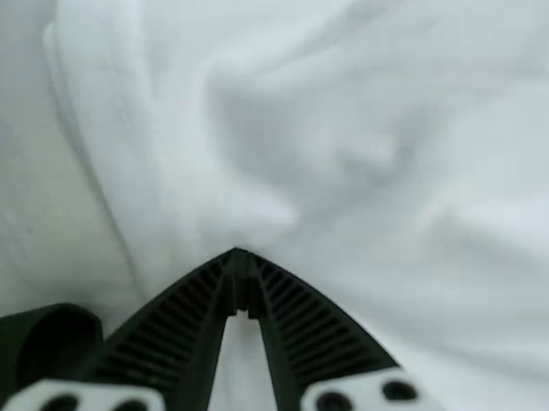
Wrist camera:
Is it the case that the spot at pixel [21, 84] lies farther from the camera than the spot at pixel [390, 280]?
no

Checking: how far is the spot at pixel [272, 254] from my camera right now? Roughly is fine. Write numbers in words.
thirteen centimetres

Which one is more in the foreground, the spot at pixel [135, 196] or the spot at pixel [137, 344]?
the spot at pixel [137, 344]

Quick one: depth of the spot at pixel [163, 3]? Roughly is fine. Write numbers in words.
eleven centimetres

